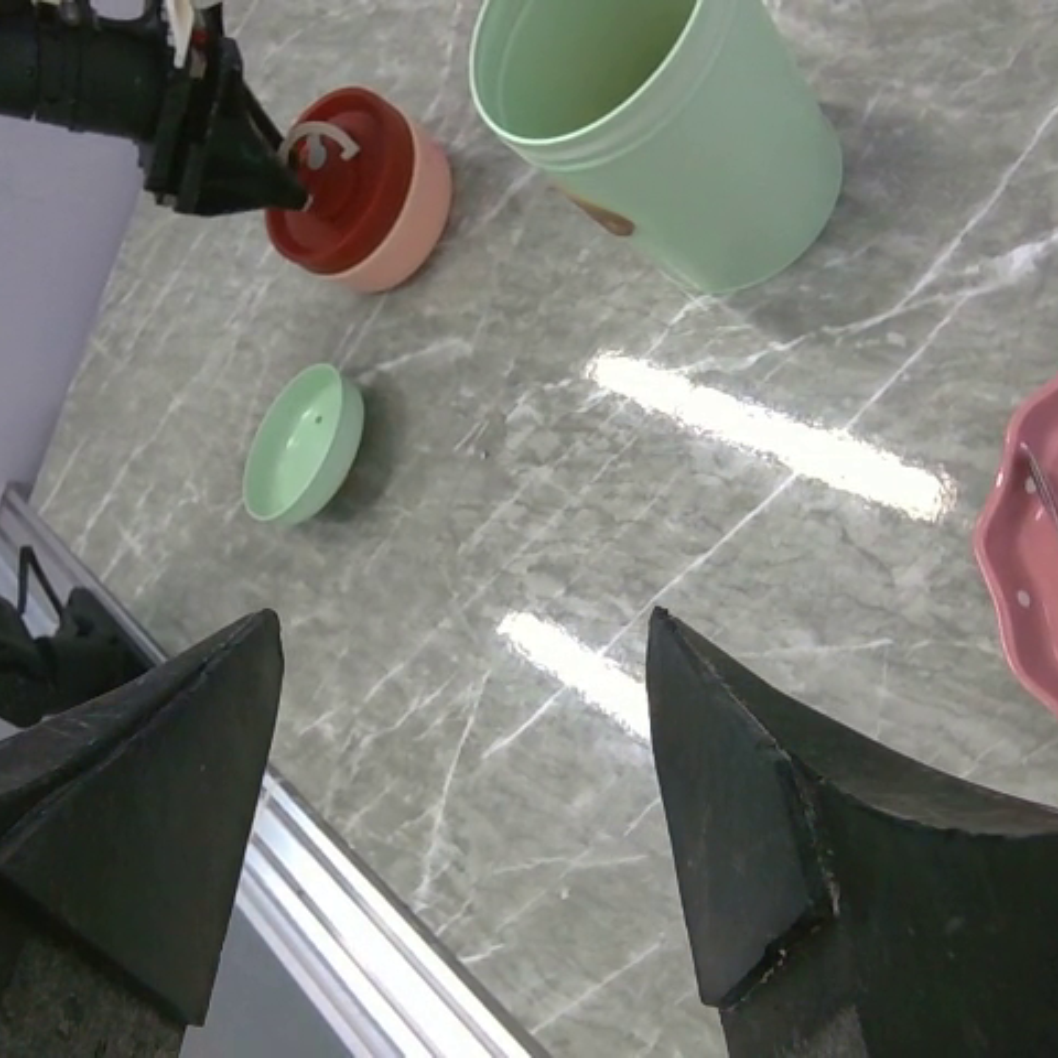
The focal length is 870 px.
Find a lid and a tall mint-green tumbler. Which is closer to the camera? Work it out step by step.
Lid: at (349, 144), depth ≈ 53.6 cm
Tall mint-green tumbler: at (666, 111), depth ≈ 30.8 cm
Depths: 30.8 < 53.6
Closer to the camera: tall mint-green tumbler
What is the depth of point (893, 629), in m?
0.369
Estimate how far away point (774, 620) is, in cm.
40.0
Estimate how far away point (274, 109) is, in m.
0.700
